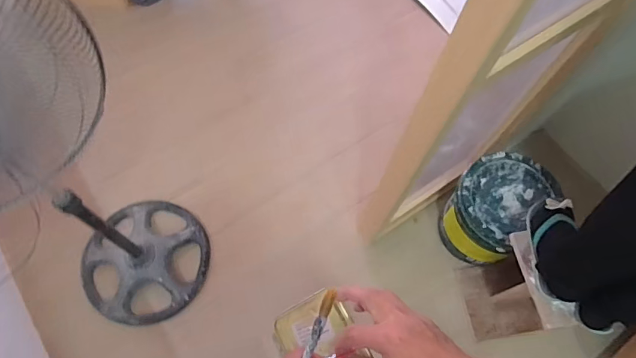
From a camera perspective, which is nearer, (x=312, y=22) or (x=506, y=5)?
(x=506, y=5)

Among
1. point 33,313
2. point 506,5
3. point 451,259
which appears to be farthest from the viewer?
point 451,259

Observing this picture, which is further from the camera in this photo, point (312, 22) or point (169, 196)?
point (312, 22)

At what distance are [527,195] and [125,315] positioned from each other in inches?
49.29

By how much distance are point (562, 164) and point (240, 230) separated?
1.15 m

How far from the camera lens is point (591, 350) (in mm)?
1325

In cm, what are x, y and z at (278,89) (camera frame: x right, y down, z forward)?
(-14.5, -32.9, 156.7)

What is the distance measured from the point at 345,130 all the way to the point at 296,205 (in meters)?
0.33

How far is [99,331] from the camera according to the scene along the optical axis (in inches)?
49.14

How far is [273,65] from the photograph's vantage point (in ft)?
5.21

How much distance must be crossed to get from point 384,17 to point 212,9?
72.2cm

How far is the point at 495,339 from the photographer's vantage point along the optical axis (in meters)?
1.31

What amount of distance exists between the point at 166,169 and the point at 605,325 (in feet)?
4.33

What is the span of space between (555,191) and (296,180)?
0.83 m

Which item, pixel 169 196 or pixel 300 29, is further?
pixel 300 29

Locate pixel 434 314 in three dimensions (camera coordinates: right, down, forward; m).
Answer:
(0.370, 0.429, 1.347)

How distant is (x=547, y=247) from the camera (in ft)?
3.32

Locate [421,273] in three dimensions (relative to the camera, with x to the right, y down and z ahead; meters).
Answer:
(0.344, 0.312, 1.412)

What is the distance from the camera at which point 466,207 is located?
1.21 metres

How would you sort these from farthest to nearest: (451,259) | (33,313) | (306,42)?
(306,42) → (451,259) → (33,313)

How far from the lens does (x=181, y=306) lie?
4.412 ft

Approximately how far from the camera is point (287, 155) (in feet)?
5.06

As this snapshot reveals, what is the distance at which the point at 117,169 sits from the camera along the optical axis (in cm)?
142.8
